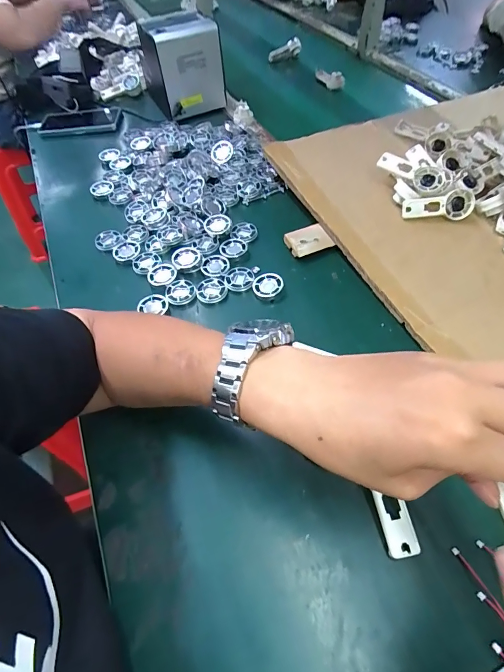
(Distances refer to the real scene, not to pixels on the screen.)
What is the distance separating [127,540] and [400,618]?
0.229 m

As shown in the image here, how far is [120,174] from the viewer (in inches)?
25.29

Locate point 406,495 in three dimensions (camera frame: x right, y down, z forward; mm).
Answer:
(85, 87, 204)

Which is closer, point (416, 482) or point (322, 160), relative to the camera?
point (416, 482)

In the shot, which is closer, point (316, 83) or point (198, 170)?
point (198, 170)

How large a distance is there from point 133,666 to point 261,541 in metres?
0.129

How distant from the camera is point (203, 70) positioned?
2.388ft

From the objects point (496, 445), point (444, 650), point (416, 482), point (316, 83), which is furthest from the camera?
point (316, 83)

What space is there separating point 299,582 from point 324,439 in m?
0.173

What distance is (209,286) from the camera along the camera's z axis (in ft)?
1.596

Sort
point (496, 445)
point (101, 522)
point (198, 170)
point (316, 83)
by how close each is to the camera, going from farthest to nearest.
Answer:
point (316, 83)
point (198, 170)
point (101, 522)
point (496, 445)

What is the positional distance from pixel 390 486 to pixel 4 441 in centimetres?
24.2

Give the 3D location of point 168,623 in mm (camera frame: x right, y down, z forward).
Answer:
(-66, 226, 294)

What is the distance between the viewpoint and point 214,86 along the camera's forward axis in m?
0.775

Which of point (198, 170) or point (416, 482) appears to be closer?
point (416, 482)

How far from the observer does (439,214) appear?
20.23 inches

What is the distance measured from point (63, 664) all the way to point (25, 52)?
1330 millimetres

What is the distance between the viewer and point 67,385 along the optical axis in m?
0.298

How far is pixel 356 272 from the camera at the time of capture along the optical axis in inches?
19.31

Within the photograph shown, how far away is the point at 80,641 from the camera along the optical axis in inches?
9.36

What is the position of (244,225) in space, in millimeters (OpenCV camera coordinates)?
(-11, -161, 545)

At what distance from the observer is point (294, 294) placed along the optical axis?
0.479 meters

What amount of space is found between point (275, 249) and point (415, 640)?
0.432m
